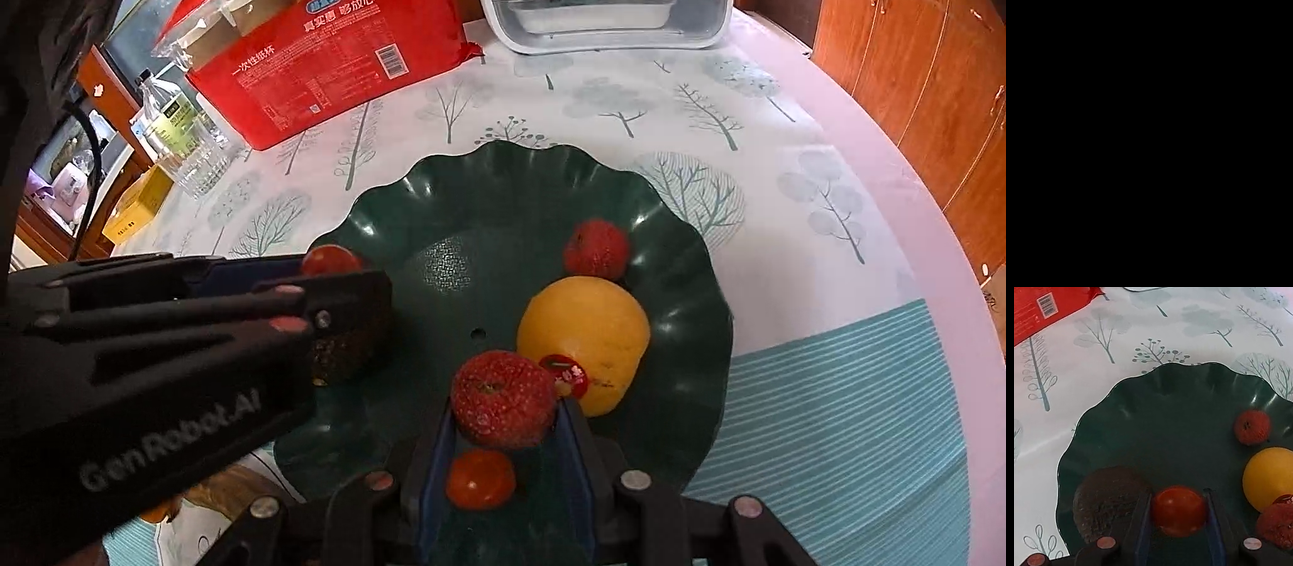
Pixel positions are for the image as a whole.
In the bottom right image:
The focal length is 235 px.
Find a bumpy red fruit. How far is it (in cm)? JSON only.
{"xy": [1252, 426], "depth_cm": 19.4}
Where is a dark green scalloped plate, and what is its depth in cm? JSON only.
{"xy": [1169, 418], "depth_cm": 21.5}
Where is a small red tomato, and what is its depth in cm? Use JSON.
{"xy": [1180, 511], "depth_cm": 10.7}
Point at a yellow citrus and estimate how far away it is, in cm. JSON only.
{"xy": [1274, 479], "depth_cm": 15.6}
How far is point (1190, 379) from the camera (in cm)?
22.0
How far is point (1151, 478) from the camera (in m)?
0.196
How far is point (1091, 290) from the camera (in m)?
0.298
